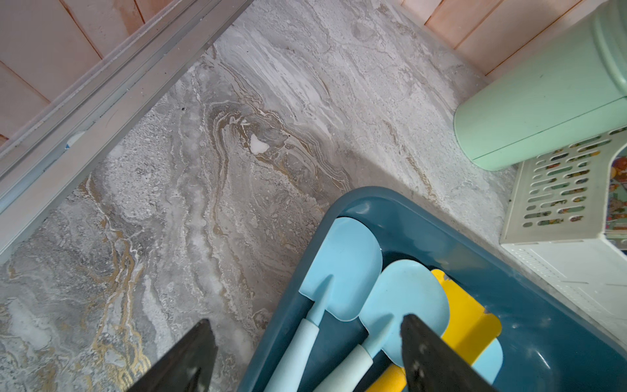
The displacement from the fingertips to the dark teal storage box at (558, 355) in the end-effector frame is 26cm to the right, 15cm down and 7cm forward.
